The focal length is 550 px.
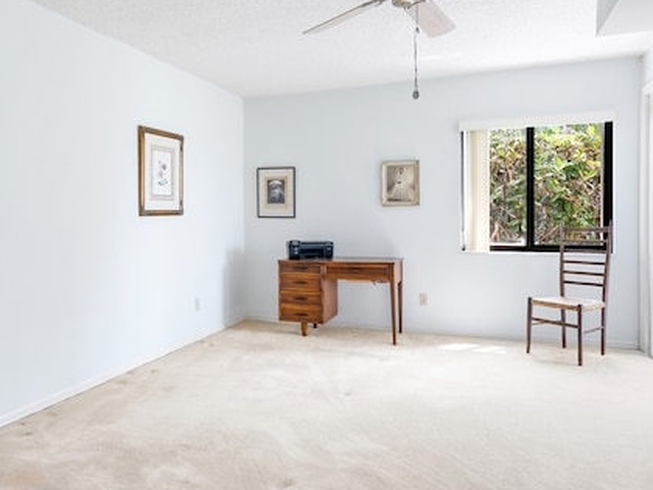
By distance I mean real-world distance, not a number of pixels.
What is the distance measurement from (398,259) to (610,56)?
8.07 feet

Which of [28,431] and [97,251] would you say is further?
[97,251]

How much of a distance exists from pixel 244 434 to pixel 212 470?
414mm

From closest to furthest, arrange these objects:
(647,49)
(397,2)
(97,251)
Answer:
1. (397,2)
2. (97,251)
3. (647,49)

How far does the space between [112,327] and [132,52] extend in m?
2.06

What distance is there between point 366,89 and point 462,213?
5.03 ft

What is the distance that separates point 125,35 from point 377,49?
73.8 inches

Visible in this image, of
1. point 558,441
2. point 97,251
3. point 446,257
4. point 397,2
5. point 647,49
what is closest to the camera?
point 397,2

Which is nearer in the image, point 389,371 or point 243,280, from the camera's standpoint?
point 389,371

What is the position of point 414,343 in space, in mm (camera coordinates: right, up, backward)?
(758, -856, -5044)

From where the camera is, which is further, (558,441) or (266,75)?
(266,75)

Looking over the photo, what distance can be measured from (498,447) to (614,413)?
96 cm

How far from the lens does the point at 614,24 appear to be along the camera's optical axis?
10.3 ft

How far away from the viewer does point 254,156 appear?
19.3 feet

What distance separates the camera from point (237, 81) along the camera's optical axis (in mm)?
5121

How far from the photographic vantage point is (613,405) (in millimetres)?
3545

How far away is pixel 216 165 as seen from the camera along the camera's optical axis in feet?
17.6

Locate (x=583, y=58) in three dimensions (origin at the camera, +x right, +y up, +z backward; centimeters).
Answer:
(211, 155, -472)

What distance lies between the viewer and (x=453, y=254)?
534 cm

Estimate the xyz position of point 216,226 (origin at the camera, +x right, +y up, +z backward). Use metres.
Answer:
(-1.09, 0.19, -5.38)

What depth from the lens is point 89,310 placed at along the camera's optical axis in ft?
11.9

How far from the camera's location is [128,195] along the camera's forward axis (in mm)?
3997

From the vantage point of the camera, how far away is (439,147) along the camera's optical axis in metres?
5.31
